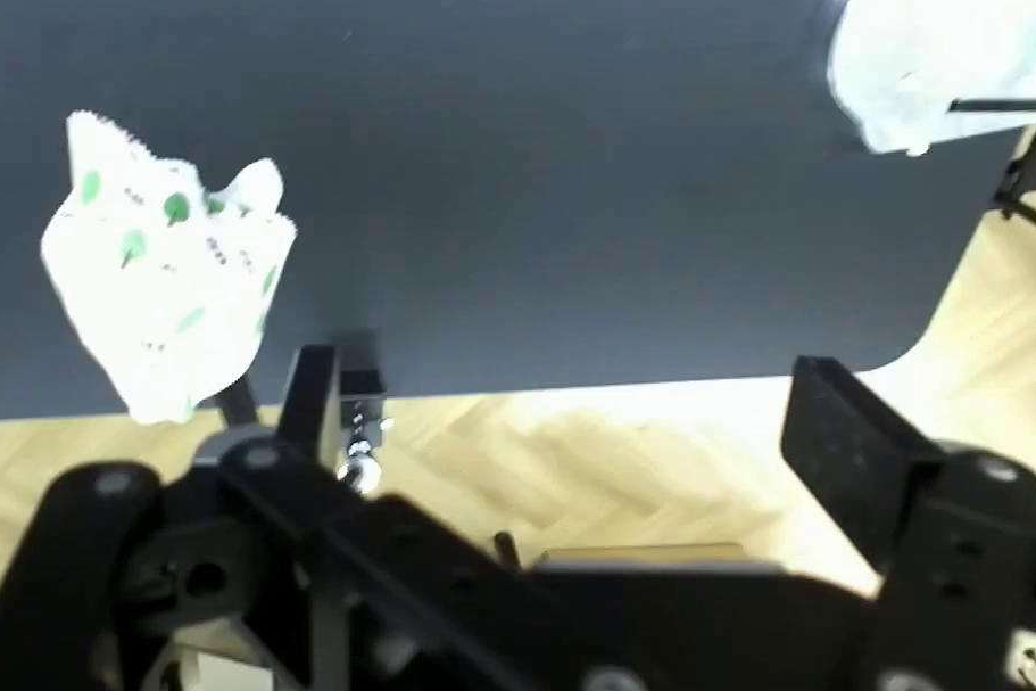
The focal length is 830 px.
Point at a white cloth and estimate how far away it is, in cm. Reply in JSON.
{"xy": [167, 287], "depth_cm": 34.5}
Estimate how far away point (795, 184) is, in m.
0.697
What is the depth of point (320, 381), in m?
0.139
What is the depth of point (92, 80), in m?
0.566
